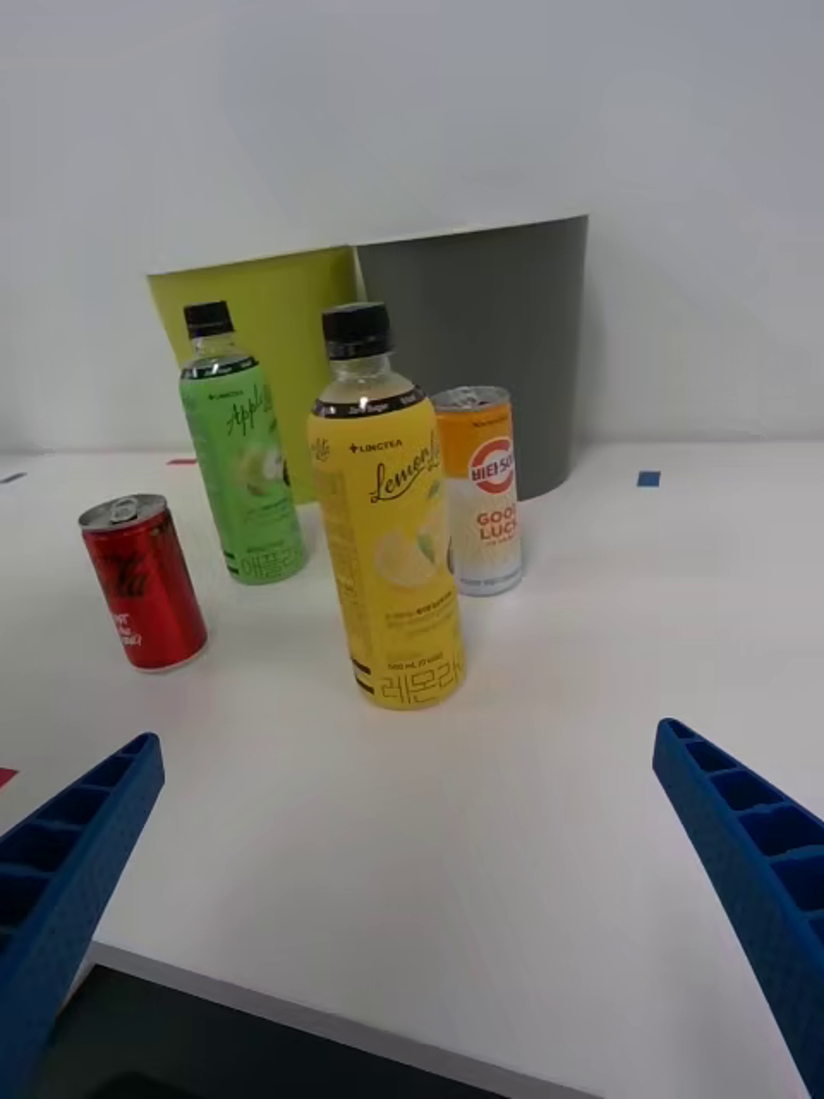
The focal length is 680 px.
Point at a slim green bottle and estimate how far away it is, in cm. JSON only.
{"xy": [239, 447], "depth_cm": 47.6}
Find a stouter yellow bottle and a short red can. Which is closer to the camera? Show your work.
Stouter yellow bottle: at (388, 517), depth ≈ 31.6 cm
Short red can: at (145, 579), depth ≈ 40.4 cm
Compare the depths: 31.6 < 40.4
Closer to the camera: stouter yellow bottle
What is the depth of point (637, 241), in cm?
62.3
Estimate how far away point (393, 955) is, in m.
0.246
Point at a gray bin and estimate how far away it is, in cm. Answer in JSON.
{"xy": [490, 335], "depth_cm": 53.2}
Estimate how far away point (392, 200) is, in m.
0.670
